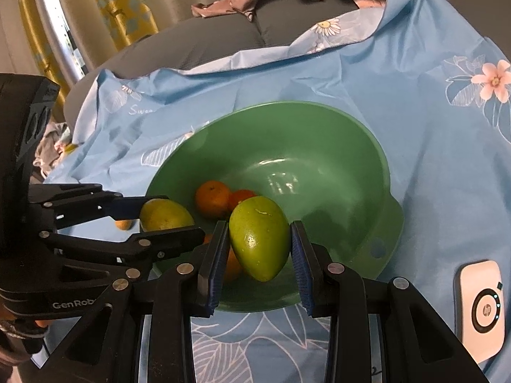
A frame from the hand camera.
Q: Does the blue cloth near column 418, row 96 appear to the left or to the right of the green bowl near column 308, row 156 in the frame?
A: Right.
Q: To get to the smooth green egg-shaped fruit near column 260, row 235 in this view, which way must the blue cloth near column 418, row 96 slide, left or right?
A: Left.
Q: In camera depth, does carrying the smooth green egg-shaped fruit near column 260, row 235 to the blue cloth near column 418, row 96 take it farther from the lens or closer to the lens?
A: Farther.
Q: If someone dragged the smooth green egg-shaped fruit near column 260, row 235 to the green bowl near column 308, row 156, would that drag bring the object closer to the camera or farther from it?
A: Farther.
